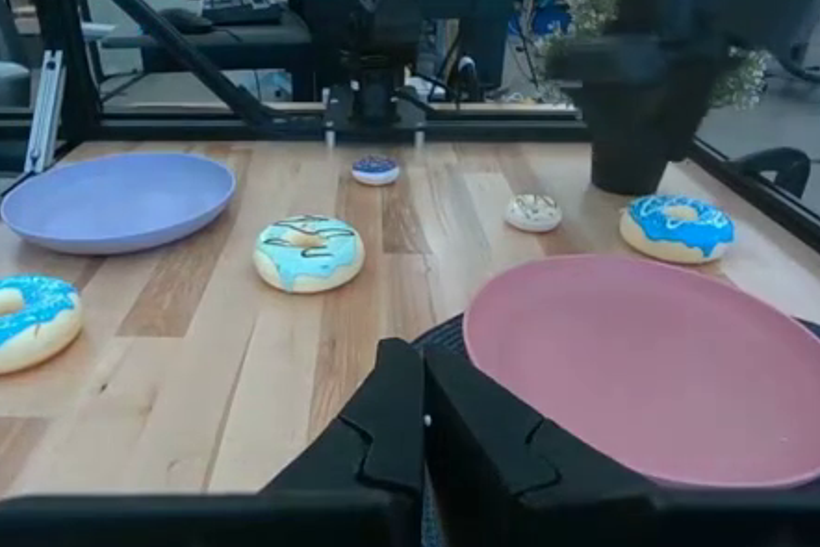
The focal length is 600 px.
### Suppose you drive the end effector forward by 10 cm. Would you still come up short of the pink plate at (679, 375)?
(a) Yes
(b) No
(a)

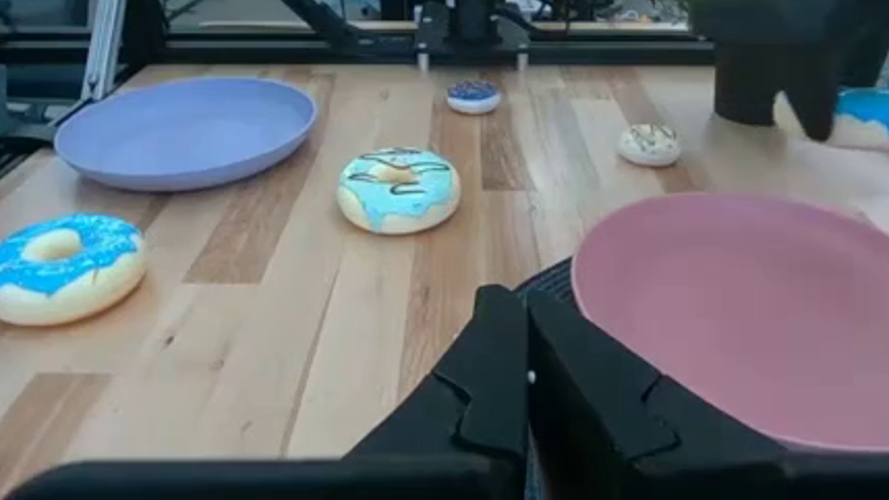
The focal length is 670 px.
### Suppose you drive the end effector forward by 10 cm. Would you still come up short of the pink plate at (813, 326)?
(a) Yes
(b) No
(a)

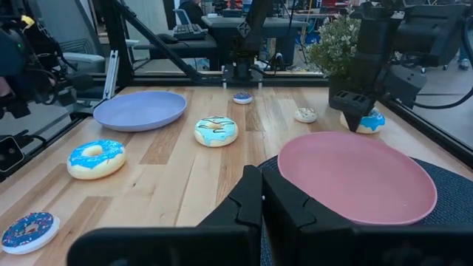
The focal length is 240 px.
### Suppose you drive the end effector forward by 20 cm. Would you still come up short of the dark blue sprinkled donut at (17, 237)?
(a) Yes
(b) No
(b)

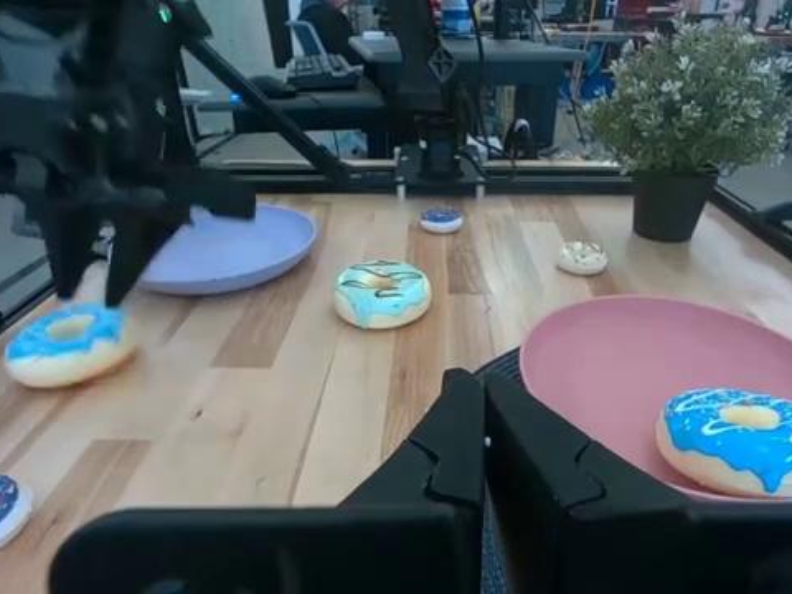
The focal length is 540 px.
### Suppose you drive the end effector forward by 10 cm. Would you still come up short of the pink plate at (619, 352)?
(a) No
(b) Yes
(b)

